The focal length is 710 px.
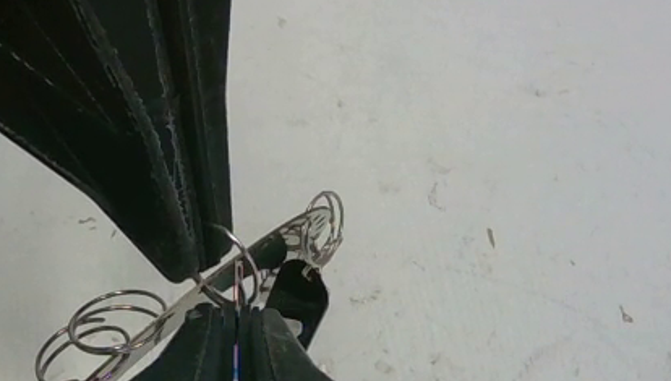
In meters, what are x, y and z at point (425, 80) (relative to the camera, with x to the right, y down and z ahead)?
(0.058, -0.073, 0.486)

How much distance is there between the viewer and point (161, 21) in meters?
0.13

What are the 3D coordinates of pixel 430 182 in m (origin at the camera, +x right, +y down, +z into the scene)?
(0.057, -0.004, 0.446)

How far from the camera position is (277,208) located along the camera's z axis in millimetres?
407

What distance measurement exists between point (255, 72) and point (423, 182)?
0.13 m

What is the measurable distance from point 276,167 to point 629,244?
230 mm

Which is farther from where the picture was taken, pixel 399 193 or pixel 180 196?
pixel 399 193

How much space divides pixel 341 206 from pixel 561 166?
16.0 centimetres

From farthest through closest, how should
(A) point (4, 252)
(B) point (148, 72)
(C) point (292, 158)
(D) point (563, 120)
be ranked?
(D) point (563, 120), (C) point (292, 158), (A) point (4, 252), (B) point (148, 72)

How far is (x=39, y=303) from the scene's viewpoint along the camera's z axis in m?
0.34

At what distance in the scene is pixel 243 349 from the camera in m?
0.12

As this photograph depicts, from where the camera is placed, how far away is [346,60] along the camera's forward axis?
1.558ft

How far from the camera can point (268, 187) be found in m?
0.41

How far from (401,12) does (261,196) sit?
0.19 m

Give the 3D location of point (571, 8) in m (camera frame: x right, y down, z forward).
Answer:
(0.174, -0.135, 0.560)

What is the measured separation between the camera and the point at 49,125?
147 mm

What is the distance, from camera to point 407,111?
469 millimetres

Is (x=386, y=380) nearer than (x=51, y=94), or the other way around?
(x=51, y=94)

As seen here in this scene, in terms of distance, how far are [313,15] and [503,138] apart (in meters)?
0.15

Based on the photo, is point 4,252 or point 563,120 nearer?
point 4,252

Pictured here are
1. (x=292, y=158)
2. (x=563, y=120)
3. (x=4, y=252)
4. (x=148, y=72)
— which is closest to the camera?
(x=148, y=72)

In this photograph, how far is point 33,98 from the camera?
14.5 cm

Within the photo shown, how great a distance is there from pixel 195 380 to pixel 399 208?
338mm
